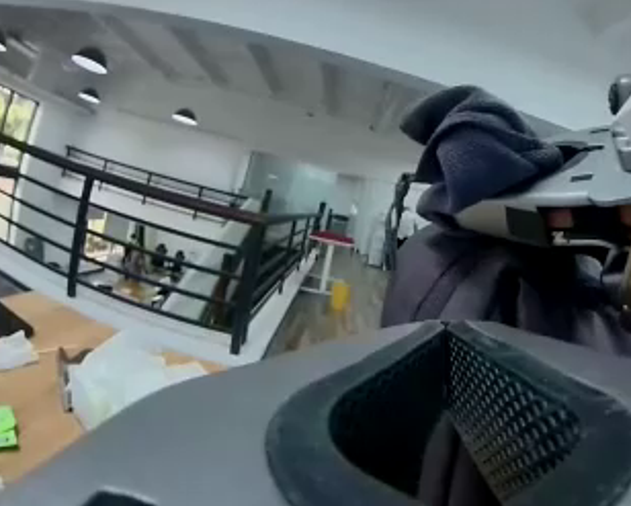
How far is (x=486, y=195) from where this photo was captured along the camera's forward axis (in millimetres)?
141

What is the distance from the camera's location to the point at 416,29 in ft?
5.828

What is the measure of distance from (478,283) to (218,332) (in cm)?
245.6

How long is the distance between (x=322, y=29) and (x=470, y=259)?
2.274m

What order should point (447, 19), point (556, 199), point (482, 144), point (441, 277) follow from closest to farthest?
1. point (556, 199)
2. point (482, 144)
3. point (441, 277)
4. point (447, 19)

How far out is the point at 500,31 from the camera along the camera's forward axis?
1.692 metres

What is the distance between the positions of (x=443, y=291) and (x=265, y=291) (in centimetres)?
291.6

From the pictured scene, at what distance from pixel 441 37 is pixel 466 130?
233.7cm

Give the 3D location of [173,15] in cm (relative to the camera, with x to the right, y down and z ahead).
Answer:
(-120.5, -161.1, 195.9)

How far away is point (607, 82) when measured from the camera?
1.613 m

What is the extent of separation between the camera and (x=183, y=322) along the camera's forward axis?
7.899 ft

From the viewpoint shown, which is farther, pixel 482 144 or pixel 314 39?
pixel 314 39

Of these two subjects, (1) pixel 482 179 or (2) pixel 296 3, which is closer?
(1) pixel 482 179

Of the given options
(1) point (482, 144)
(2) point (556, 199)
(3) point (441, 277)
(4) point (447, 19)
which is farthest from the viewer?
(4) point (447, 19)

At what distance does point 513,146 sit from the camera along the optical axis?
128mm

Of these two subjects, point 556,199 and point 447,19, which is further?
point 447,19

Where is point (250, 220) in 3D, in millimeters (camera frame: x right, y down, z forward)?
(-417, -201, 2109)

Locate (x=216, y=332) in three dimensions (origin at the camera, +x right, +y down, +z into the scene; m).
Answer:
(-0.715, 0.572, 2.391)

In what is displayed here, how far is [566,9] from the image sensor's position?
5.028ft

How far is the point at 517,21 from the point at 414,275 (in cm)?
278.1

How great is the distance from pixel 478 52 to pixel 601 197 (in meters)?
2.437

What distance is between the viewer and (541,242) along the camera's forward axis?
12.8cm

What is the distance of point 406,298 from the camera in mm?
195
